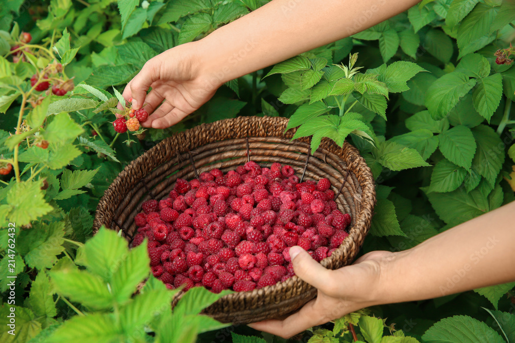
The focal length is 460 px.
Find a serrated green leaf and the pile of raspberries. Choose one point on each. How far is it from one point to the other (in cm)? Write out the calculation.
Serrated green leaf: at (487, 153), depth ~ 60.9 cm
Pile of raspberries: at (239, 228), depth ~ 55.4 cm
Offset in the image plane ~ 33.9 cm
Depth offset = 60.9 - 55.4 = 5.5 cm
Total distance = sqrt(offset in the image plane**2 + depth offset**2) = sqrt(33.9**2 + 5.5**2) = 34.3 cm
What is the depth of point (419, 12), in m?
0.637
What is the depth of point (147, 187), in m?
0.600
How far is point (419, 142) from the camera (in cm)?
61.0
